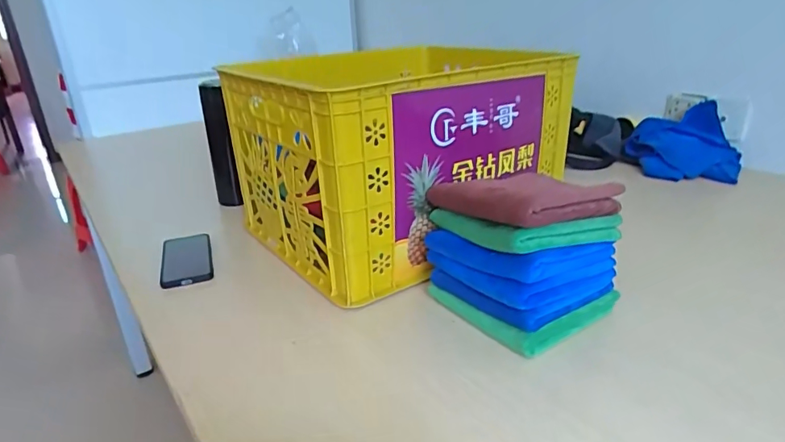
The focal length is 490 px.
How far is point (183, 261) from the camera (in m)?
0.801
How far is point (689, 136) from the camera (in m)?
1.142
